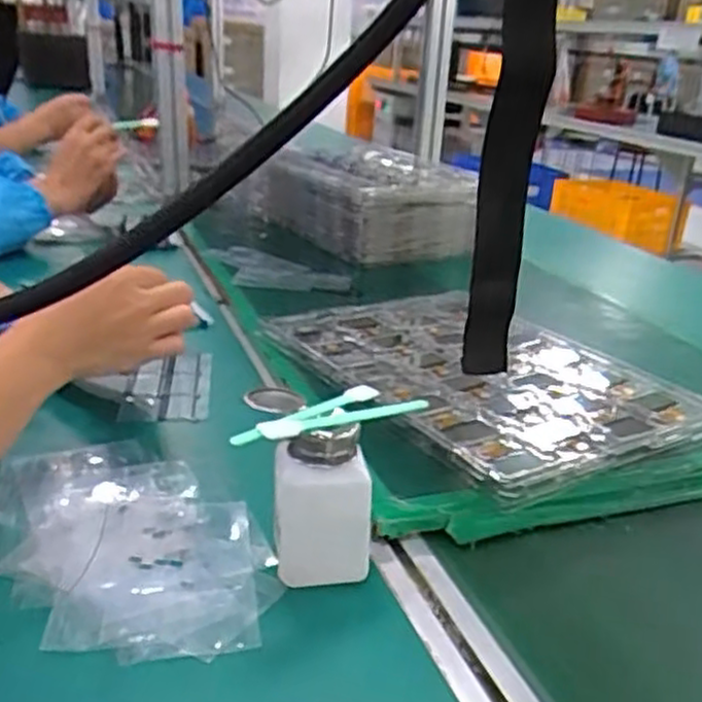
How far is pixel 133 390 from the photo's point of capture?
2.290 feet

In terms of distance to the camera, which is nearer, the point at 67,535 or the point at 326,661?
the point at 326,661

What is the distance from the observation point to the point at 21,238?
1.06 metres

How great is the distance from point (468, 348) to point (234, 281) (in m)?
0.63

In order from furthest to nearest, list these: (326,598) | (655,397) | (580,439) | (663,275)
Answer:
1. (663,275)
2. (655,397)
3. (580,439)
4. (326,598)

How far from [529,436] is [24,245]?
787 millimetres

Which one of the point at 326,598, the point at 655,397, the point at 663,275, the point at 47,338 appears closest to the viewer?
the point at 326,598

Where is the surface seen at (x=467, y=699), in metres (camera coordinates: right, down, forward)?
(0.058, 0.174, 0.366)

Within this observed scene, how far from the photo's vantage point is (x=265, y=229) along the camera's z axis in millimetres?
1196

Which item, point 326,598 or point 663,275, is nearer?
point 326,598

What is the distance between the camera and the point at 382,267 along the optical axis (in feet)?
3.40

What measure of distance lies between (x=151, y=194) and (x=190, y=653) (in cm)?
112.7

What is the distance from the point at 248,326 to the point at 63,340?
27.7cm

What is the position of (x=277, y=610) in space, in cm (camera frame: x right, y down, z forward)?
(-4.2, 14.7, 42.3)

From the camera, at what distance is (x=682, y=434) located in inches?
23.65

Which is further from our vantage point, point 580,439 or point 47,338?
point 580,439

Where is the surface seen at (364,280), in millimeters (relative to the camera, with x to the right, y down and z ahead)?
(20, -92, 1038)

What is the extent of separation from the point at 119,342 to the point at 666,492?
16.38 inches

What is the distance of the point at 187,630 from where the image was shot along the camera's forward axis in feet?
1.34

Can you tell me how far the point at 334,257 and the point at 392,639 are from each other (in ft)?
2.32

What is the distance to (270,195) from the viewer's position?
3.933 ft

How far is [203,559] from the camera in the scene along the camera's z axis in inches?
18.21

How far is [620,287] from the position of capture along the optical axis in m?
1.28
